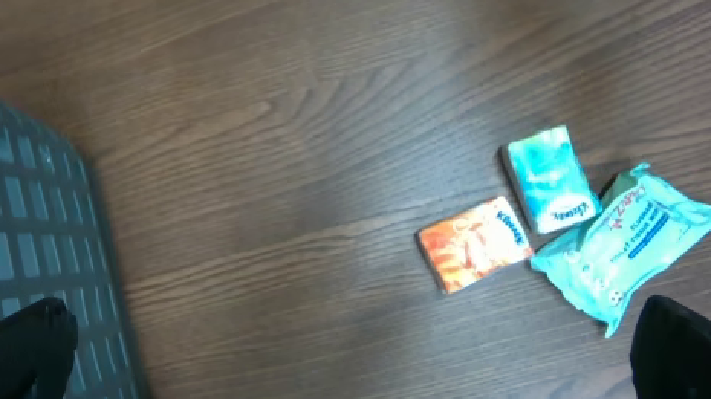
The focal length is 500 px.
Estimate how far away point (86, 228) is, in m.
0.388
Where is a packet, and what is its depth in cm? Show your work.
Location: (603, 259)
Edges: (568, 301), (675, 189)
Size in pixels = sqrt((675 - 568)^2 + (301 - 189)^2) = 155 px
Actual size: about 11.9 cm
Distance = focal length * actual size / size in pixels = 500 * 11.9 / 155 = 38.4 cm
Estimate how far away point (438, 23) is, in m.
0.439
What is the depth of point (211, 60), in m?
0.455
